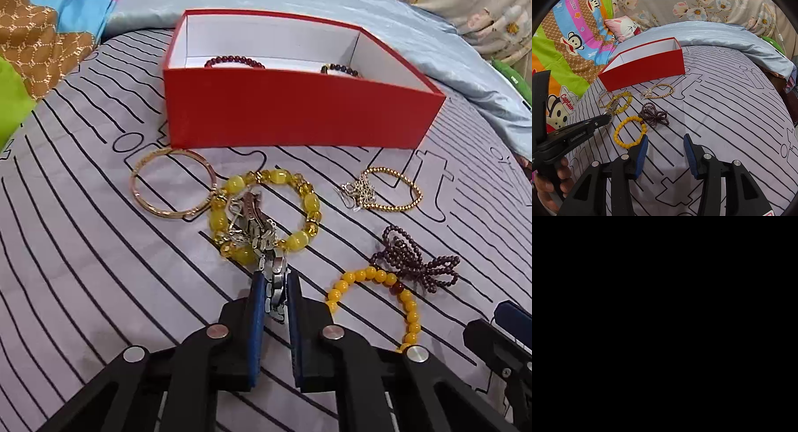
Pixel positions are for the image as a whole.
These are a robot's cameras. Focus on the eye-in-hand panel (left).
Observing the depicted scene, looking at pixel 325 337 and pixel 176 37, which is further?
pixel 176 37

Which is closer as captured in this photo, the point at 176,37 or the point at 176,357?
the point at 176,357

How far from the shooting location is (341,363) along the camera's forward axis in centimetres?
6.6

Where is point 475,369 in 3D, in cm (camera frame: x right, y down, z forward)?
(14.1, 10.6, 12.2)

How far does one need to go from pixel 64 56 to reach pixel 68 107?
0.18 meters

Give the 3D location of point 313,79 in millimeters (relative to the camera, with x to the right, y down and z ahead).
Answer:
(30, -87, 158)

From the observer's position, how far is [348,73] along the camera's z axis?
12.34 inches

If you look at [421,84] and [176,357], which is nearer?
[176,357]

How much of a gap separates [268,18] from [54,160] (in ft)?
0.90

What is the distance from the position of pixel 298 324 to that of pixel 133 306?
0.09m

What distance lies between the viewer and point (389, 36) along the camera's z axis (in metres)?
0.40

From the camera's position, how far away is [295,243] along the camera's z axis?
6.35 inches

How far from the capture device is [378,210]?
0.19 meters

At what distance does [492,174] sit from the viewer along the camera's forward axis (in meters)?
0.24

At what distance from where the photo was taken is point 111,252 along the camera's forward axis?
142 mm

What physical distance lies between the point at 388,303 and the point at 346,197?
81 mm

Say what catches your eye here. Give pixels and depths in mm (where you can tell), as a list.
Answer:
- big yellow bead bracelet (264, 212)
- red box (297, 114): 183 mm
- bed (53, 275): 125 mm

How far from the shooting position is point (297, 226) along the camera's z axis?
17.2 centimetres
